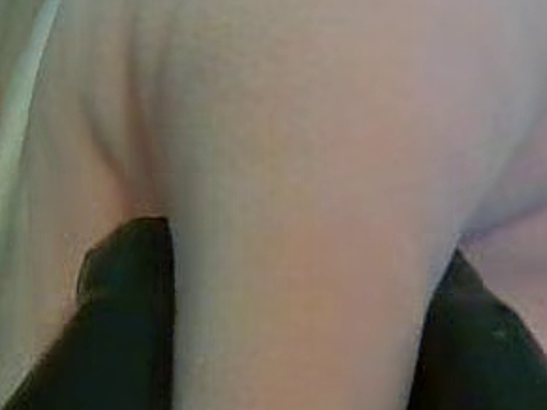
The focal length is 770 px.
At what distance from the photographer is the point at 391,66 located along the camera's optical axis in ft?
0.242

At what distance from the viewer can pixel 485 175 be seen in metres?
0.079

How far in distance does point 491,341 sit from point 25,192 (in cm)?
7.4

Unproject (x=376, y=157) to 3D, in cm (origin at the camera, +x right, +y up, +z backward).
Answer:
(0.9, 0.4, -7.0)

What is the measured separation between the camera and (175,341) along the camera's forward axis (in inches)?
2.56

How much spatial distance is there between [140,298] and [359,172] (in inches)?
0.87

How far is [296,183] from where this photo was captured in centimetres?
6.7

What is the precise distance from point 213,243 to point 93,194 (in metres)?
0.035

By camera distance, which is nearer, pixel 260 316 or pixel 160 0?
pixel 260 316

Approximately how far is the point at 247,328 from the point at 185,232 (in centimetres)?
1.2

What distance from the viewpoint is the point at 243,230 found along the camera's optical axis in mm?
66

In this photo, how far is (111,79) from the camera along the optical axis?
0.093 meters

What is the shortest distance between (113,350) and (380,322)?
0.022m

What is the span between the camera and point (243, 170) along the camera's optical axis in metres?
0.069

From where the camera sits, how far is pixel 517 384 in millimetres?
63

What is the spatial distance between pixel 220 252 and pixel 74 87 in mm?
46

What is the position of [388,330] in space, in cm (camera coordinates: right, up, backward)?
(0.9, -1.0, -6.5)

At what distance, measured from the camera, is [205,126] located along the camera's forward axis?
0.072 m

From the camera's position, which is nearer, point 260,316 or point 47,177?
point 260,316

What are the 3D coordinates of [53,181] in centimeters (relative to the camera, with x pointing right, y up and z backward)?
(-3.0, 0.3, -10.4)
